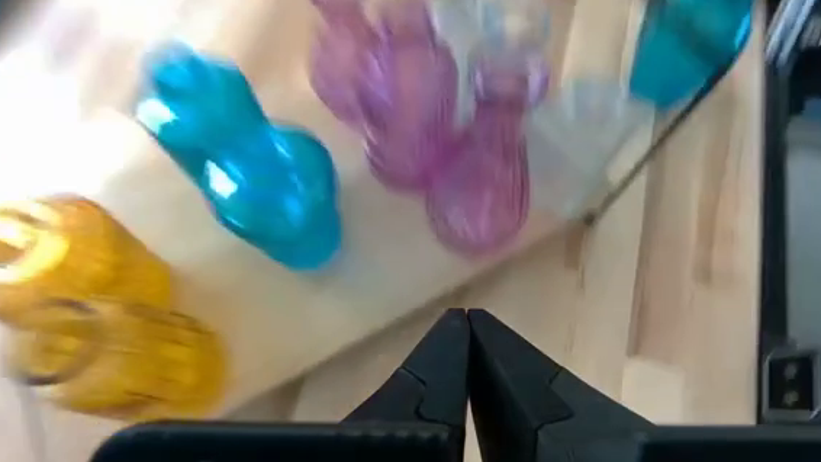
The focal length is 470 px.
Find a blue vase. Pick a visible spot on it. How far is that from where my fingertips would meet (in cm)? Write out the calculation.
Where the fingertips would meet: pixel (471, 330), depth ≈ 11.0 cm
Blue vase: pixel (694, 35), depth ≈ 35.1 cm
Forward = object depth − fingertip depth = 35.1 − 11.0 = 24.1 cm
Right of the fingertips ≈ 19.1 cm
Down from the fingertips ≈ -17.9 cm
Distance = √(forward² + right² + down²) = √(24.1² + 19.1² + (-17.9)²) = 35.6 cm
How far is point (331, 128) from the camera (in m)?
0.355
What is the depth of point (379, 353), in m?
0.340
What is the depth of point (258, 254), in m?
0.319
